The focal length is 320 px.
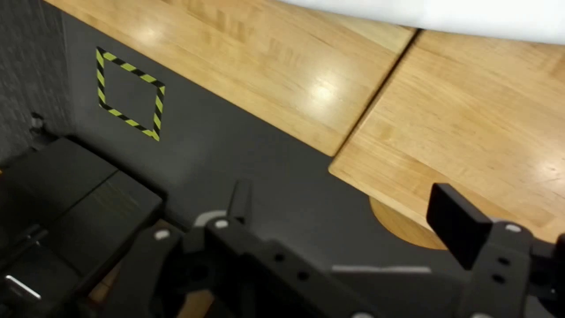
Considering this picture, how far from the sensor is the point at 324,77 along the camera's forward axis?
1.386 feet

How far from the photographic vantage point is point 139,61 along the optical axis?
1.666 m

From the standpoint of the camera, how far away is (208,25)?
1.451ft

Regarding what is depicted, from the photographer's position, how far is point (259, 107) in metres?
0.488

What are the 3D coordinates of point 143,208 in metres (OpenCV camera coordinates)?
(-0.912, 0.323, 2.111)

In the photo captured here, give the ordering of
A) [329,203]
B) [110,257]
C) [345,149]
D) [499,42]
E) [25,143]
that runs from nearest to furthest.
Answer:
[499,42] < [345,149] < [329,203] < [110,257] < [25,143]

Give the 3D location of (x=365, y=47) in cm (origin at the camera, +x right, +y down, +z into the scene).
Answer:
(9.7, -13.2, 38.4)

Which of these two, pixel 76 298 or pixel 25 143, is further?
pixel 25 143

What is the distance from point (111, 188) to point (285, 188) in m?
1.134

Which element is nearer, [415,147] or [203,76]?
[415,147]

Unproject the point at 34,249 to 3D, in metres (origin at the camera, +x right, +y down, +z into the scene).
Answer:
(-1.294, 0.474, 1.688)

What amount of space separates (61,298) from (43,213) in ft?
1.547

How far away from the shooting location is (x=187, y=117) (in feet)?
5.827

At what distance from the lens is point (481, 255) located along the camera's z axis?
0.094 metres

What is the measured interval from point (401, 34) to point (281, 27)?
14.4cm

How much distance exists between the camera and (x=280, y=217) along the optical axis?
1950 mm

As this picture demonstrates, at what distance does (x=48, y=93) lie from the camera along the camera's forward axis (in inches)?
83.65

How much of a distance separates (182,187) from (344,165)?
1824 mm

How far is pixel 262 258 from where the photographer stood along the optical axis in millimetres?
89

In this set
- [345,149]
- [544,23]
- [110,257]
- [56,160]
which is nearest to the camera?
[544,23]

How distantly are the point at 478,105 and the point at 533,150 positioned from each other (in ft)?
0.287

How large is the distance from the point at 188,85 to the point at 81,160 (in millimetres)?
978

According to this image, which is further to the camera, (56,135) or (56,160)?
(56,135)
